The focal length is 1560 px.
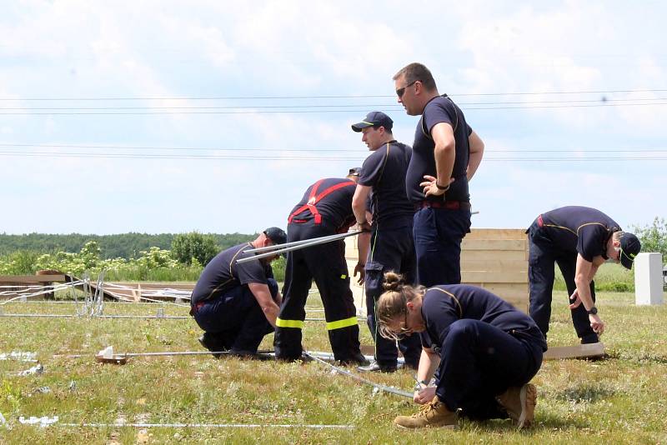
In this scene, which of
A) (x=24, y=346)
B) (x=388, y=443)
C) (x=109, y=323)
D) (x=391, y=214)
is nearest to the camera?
(x=388, y=443)

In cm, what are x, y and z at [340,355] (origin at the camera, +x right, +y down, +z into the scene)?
(6, 109, 1276)

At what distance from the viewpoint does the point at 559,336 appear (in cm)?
1823

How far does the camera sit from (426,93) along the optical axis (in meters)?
10.4

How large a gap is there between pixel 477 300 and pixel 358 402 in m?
1.20

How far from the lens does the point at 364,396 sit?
978 centimetres

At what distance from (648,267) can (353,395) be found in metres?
32.9

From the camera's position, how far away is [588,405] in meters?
9.50

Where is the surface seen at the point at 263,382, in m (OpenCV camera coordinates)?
(-0.49, 1.13, 10.91)

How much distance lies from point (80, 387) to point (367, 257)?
321cm

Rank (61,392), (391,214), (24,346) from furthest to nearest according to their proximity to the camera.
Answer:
(24,346), (391,214), (61,392)

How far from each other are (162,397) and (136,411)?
0.50 m

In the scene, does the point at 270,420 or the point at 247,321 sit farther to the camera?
the point at 247,321

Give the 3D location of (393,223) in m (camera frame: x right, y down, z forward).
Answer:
(0.46, 0.01, 12.09)

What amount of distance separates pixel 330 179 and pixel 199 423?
16.6ft

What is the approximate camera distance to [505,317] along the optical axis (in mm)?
8617

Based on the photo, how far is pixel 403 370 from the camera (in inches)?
472

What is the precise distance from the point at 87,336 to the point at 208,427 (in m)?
9.71

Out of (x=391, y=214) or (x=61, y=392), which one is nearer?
(x=61, y=392)

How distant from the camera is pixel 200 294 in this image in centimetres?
1396

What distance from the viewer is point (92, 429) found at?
8.04 metres

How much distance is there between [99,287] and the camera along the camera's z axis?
2428 centimetres
